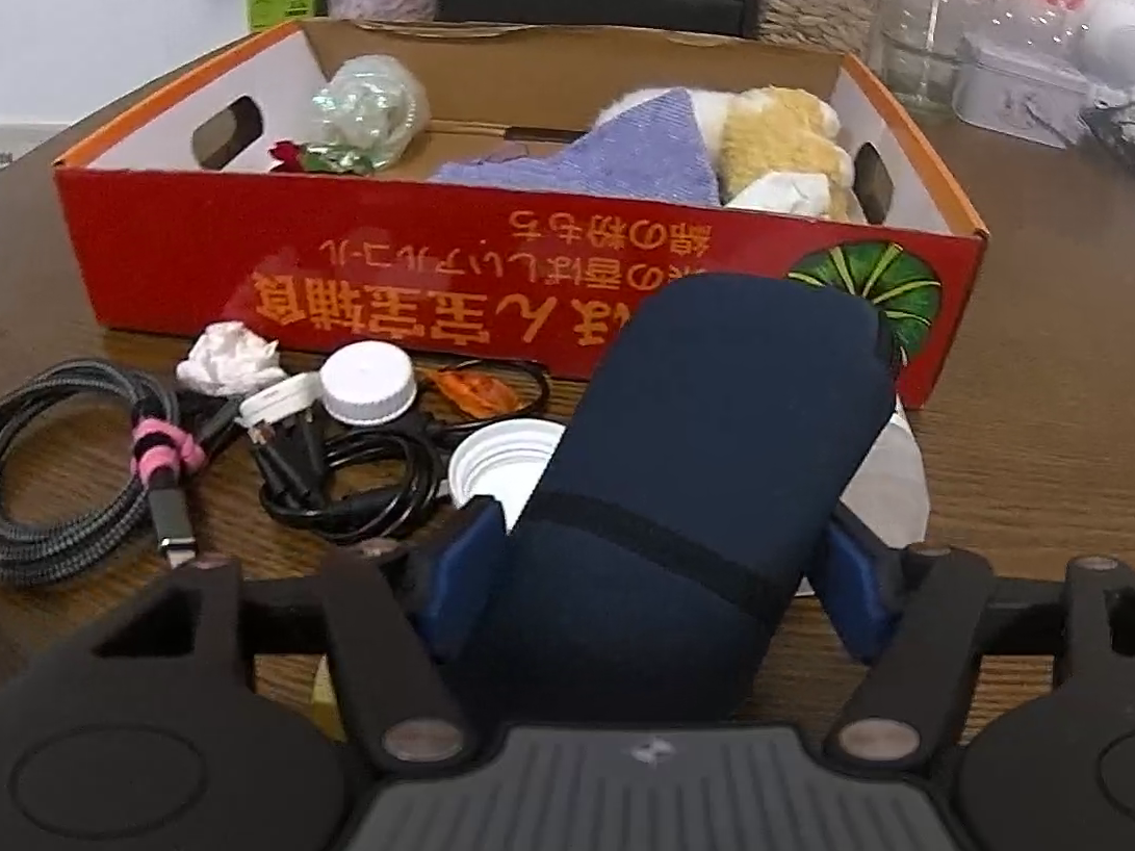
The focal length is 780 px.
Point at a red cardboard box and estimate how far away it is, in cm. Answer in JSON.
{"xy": [498, 287], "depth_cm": 24.1}
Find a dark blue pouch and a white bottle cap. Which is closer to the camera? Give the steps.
Dark blue pouch: at (706, 474), depth ≈ 13.5 cm
White bottle cap: at (368, 386), depth ≈ 22.5 cm
Depths: 13.5 < 22.5
Closer: dark blue pouch
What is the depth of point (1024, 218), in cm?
43.3
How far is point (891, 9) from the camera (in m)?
0.57
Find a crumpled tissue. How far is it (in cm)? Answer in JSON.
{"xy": [228, 360], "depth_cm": 22.8}
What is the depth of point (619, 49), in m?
0.42
